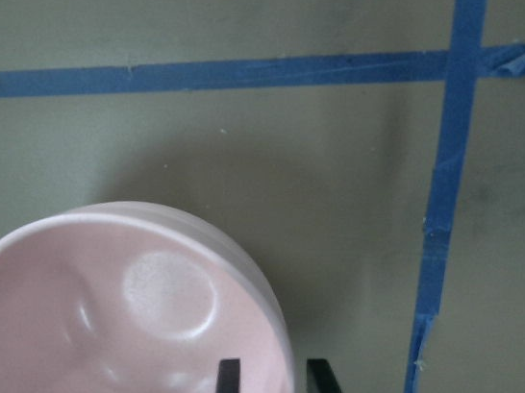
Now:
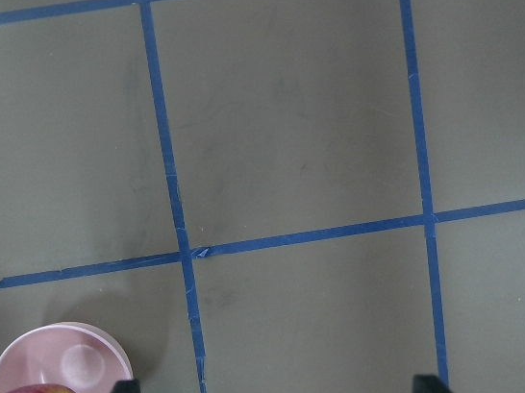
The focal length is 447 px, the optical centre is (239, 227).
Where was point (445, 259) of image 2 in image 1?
out of view
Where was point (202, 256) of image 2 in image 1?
[514, 70]
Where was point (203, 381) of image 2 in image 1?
[417, 363]
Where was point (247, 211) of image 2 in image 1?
out of view
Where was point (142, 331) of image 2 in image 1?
[306, 242]
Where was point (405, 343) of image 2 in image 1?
out of view
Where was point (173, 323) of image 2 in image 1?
[383, 234]
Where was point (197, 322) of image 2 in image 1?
[442, 241]
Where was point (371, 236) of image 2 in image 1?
out of view
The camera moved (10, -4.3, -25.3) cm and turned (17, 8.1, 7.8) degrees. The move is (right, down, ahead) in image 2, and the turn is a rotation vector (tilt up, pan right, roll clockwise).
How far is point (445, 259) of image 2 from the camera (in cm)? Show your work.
Same point in image 1: out of view, so can't triangulate
Estimated depth ≈ 43.4 cm
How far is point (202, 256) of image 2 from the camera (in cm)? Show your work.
Same point in image 1: (514, 70)
Lens distortion: small
Without the rotation = (514, 70) rotated by (-17, -8.1, -7.8) degrees = (408, 187)
Disparity in x = 408 - 202 = 206 px
Pixels from centre = 408 - 239 = 169 px
Depth = (focal length * move right - pixels from centre * move ahead) / disparity = (447 * 10 - 169 * (-25.3)) / 206 = (4470 - (-4275.7)) / 206 = 8745.7 / 206 = 42.5 cm
